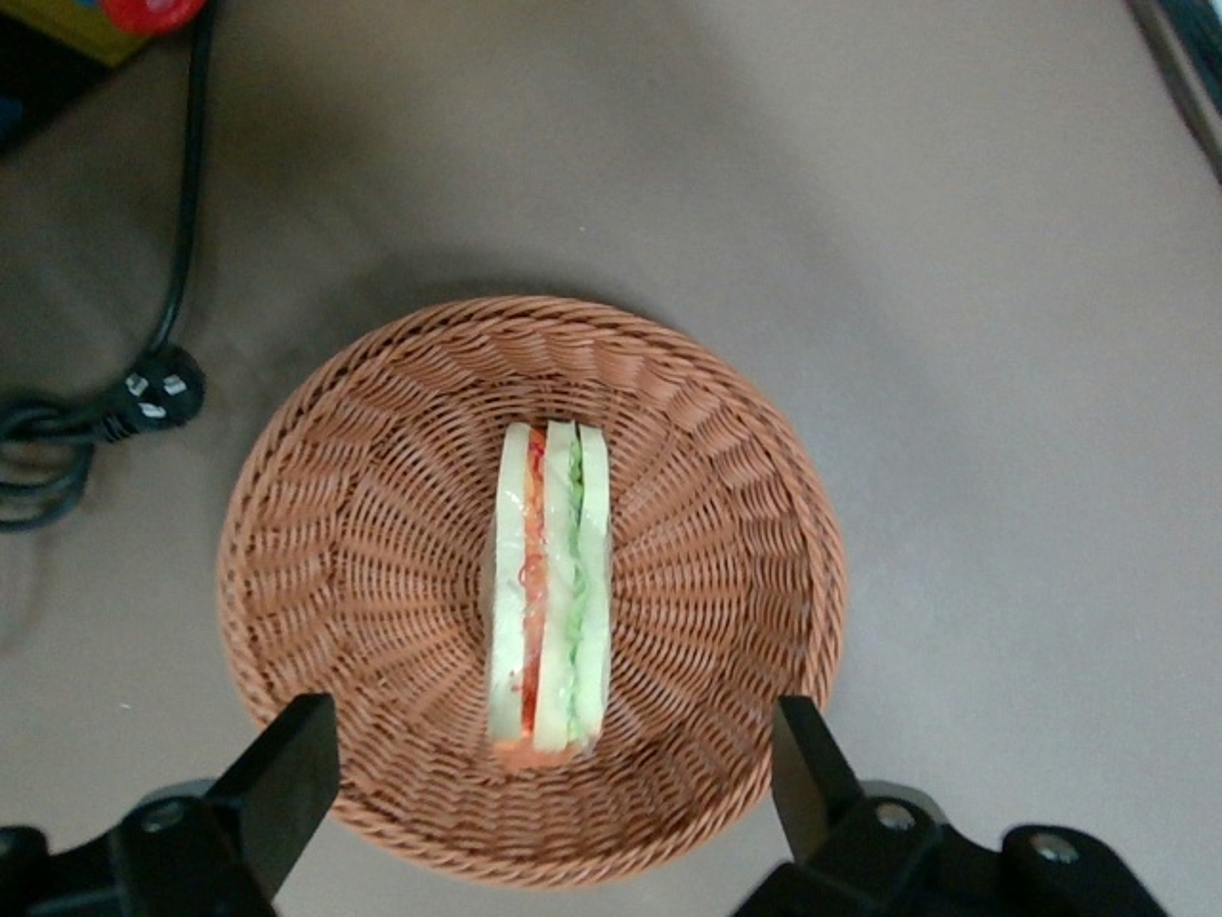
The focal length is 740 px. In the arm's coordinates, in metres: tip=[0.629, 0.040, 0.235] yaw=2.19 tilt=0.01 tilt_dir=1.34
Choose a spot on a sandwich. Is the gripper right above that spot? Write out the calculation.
Sandwich: pixel (550, 591)
Spot straight below the gripper: (584, 524)
Offset right in the picture ≈ -0.014 m
Offset up in the picture ≈ -0.021 m
Picture right, in the arm's axes = (cos(yaw), sin(yaw)) = (cos(2.19), sin(2.19)) = (-0.580, 0.814)
Picture up, in the arm's axes = (-sin(yaw), cos(yaw)) = (-0.814, -0.580)
Move = offset right * picture right + offset up * picture up = -0.014 * (-0.580, 0.814) + (-0.021) * (-0.814, -0.580) = (0.025, 0.001) m
New position = tip + move = (0.629, 0.040) + (0.025, 0.001) = (0.654, 0.041) m
Distance to move = sqrt(0.025^2 + 0.001^2) = 0.025 m
Lined up (within 0.02 m)? 0.025 >= 0.02, so no
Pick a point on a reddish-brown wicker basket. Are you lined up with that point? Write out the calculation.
Reddish-brown wicker basket: pixel (365, 518)
Spot straight below the gripper: (584, 524)
Offset right in the picture ≈ -0.115 m
Offset up in the picture ≈ -0.009 m
Picture right, in the arm's axes = (cos(yaw), sin(yaw)) = (cos(2.19), sin(2.19)) = (-0.580, 0.814)
Picture up, in the arm's axes = (-sin(yaw), cos(yaw)) = (-0.814, -0.580)
Move = offset right * picture right + offset up * picture up = -0.115 * (-0.580, 0.814) + (-0.009) * (-0.814, -0.580) = (0.074, -0.088) m
New position = tip + move = (0.629, 0.040) + (0.074, -0.088) = (0.703, -0.048) m
Distance to move = sqrt(0.074^2 + (-0.088)^2) = 0.115 m
Lined up (within 0.02 m)? 0.115 >= 0.02, so no
